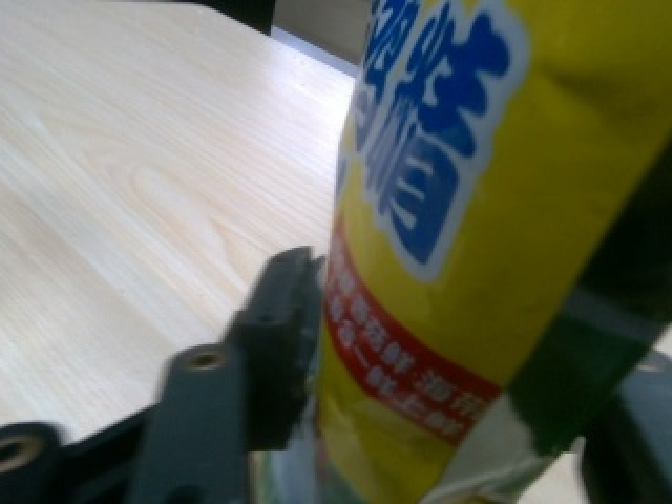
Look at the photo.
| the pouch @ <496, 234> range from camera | 42 millimetres. |
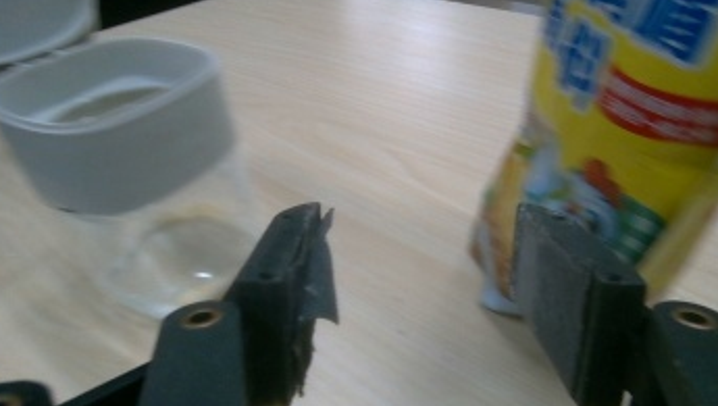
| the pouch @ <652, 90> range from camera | 110 millimetres. |
